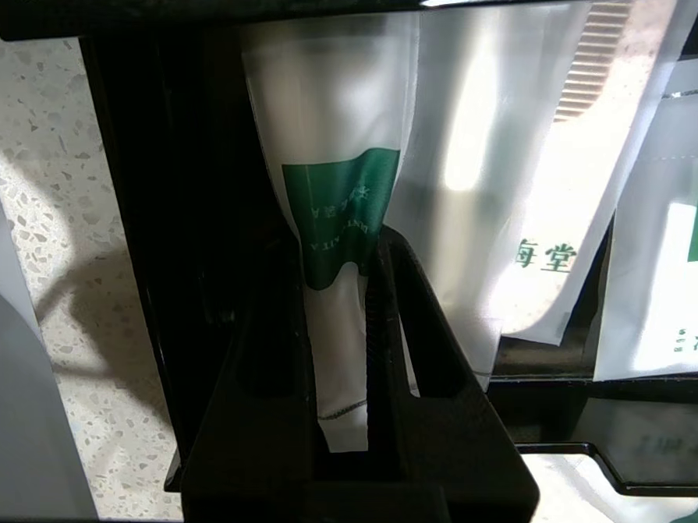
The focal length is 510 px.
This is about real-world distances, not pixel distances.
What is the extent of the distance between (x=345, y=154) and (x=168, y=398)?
0.08 metres

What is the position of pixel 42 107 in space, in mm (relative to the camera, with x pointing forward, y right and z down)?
(150, -96, -48)

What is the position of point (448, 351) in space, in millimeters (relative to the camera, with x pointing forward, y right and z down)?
(96, 18, 16)

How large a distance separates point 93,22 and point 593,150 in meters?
0.12

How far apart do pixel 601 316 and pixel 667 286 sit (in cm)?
1.9

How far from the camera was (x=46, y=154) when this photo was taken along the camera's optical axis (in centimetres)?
15.5

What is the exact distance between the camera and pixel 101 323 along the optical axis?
0.18m

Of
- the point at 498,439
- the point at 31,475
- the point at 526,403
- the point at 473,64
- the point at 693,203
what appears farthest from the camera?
the point at 31,475

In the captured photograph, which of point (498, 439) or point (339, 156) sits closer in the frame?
point (498, 439)

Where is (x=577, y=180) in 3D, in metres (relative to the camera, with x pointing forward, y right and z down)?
(0.147, 0.062, -0.022)

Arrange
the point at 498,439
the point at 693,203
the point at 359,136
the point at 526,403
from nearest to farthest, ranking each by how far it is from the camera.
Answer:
the point at 498,439 < the point at 359,136 < the point at 693,203 < the point at 526,403

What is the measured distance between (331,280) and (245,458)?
0.06 meters

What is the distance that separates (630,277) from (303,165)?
110 millimetres

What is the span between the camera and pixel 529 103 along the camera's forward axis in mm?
131

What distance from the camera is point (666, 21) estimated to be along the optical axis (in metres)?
0.13

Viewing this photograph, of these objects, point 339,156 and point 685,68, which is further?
point 685,68

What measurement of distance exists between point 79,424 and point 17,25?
0.17 meters

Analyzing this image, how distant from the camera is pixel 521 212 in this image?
0.15 meters

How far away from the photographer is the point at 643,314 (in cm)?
16.4

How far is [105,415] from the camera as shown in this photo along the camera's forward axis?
0.20 m

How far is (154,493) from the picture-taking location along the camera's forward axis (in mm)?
218

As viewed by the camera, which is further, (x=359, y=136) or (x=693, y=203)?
(x=693, y=203)

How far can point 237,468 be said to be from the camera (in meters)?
0.07
